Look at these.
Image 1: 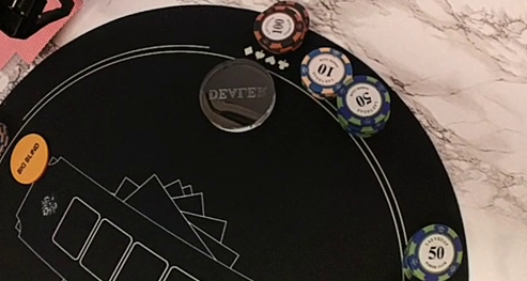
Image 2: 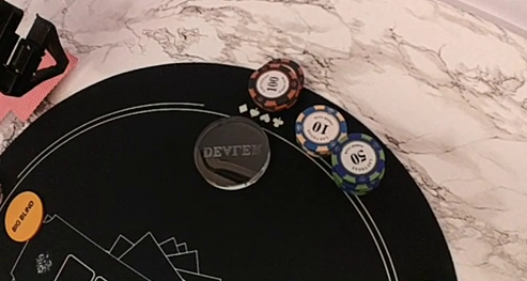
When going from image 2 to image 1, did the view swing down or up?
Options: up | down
down

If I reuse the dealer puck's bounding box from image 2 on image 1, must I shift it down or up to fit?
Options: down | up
up

